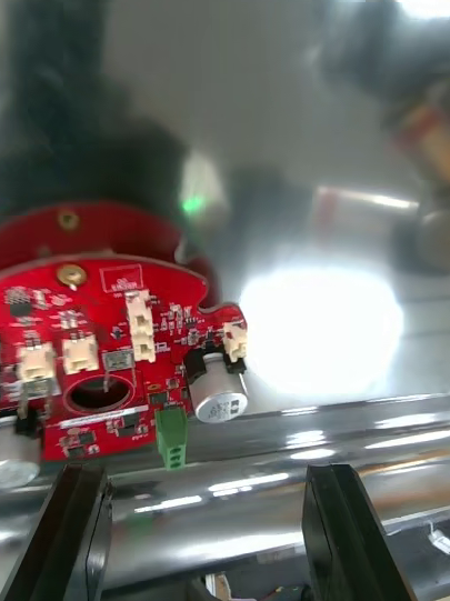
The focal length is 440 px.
between the spot at (306, 208) and the spot at (23, 287) which is further from camera
=> the spot at (306, 208)
How far is the spot at (306, 208) away from the circuit board at (90, 353) in inches? A rough figure will do.
=> ~3 inches
Of the spot at (168, 308) and the spot at (295, 249), which lies nearer to the camera?
=> the spot at (168, 308)
For this image, determine the depth of the circuit board at (90, 353). [inches] A rough figure will do.
=> ~4 inches
The spot at (160, 27) — depth in inches? A rough figure will do.
=> ~4 inches
Determine whether the spot at (352, 143) is positioned at a distance of less than 10 inches from the camera. Write 1 for yes and 0 for no.
=> 1
Work out how far the spot at (12, 220) is from the camera's viewpoint. [inches] A rough figure will do.
=> ~4 inches
How far do you reckon the spot at (12, 220) is from the spot at (160, 27) in inches? A rough figure will do.
=> ~2 inches
